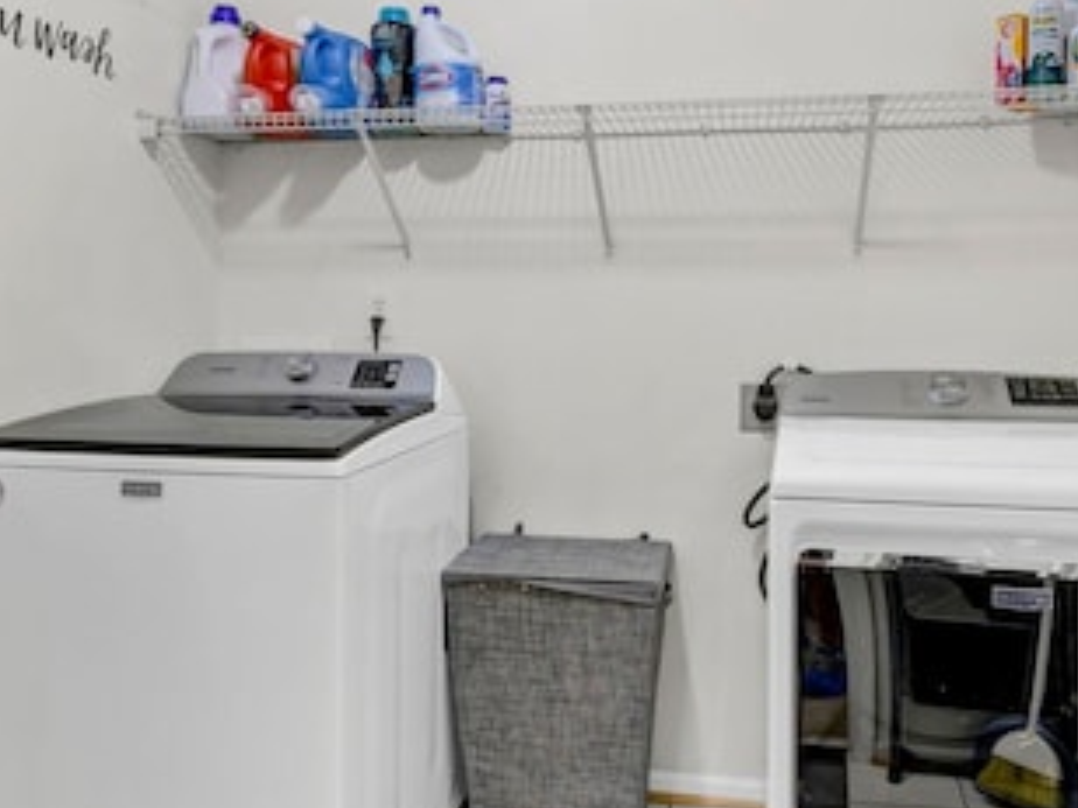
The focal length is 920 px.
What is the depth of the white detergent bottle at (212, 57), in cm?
231.1
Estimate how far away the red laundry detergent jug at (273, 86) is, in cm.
230.3
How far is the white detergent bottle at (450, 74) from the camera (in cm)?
223.4
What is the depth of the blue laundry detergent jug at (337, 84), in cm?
225.0
